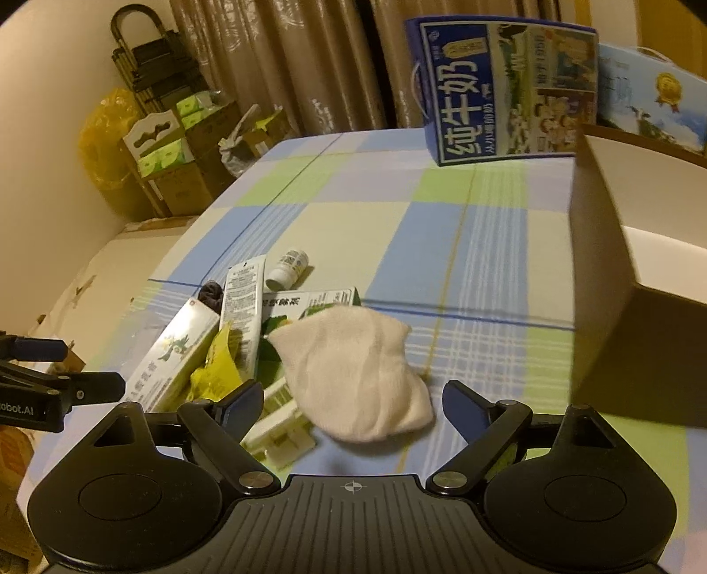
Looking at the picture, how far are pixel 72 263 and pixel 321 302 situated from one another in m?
1.657

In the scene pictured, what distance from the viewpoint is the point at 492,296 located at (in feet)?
0.895

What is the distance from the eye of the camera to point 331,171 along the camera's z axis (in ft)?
1.679

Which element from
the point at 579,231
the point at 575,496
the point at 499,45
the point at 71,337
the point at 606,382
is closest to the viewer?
the point at 575,496

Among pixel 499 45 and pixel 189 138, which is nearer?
pixel 499 45

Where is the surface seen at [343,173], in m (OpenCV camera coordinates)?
(-0.012, -0.210, 0.495)

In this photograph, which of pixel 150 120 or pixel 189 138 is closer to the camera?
pixel 189 138

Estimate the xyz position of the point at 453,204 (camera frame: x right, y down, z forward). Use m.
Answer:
(0.124, -0.124, 0.378)

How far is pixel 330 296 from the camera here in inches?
11.03

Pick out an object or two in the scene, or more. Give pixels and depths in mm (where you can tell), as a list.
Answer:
- white sock (358, 375): 190 mm
- brown box (641, 317)

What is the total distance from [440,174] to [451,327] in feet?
0.882

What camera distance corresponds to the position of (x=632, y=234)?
271 mm

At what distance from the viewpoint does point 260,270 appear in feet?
0.942

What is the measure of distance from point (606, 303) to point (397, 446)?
0.160 meters

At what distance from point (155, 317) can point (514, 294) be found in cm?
40.3

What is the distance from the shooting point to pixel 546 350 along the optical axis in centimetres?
22.5

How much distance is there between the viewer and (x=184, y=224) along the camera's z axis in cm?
117.1

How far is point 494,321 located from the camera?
0.256 metres
